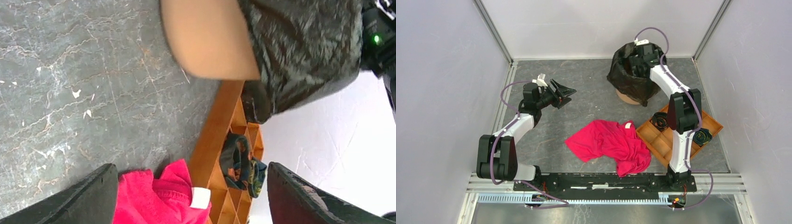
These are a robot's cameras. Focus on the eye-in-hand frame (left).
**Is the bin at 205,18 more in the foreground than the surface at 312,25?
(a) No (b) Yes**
a

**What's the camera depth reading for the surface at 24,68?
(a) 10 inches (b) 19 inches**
a

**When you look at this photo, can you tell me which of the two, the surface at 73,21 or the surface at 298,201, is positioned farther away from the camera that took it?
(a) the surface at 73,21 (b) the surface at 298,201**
a

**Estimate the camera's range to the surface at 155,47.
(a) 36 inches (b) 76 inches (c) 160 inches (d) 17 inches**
d

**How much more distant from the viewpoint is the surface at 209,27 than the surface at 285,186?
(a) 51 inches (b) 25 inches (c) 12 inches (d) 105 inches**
c

